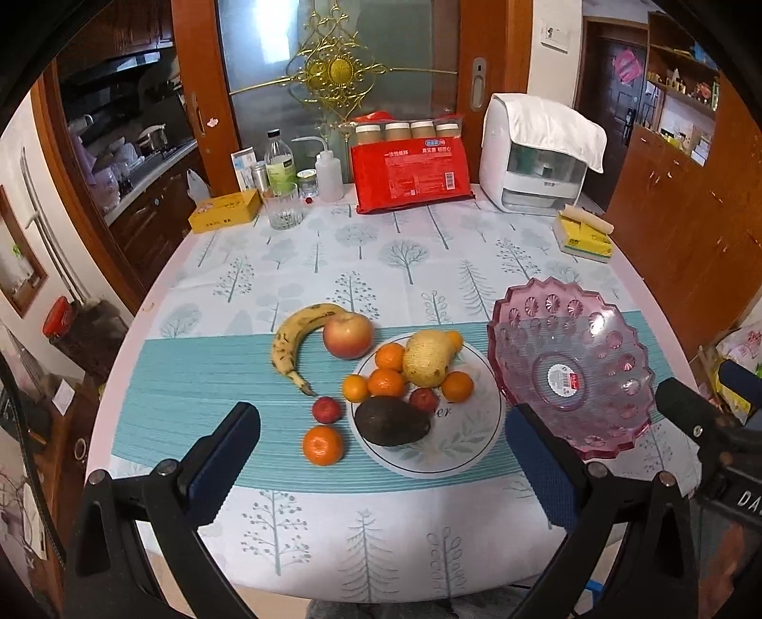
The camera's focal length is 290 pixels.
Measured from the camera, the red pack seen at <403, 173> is 576 mm away.
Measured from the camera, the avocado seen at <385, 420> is 291 mm away.
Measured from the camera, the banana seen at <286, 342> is 383 mm away.
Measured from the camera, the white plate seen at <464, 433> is 325 mm away.
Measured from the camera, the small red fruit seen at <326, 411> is 322 mm away.
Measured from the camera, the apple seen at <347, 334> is 359 mm away.
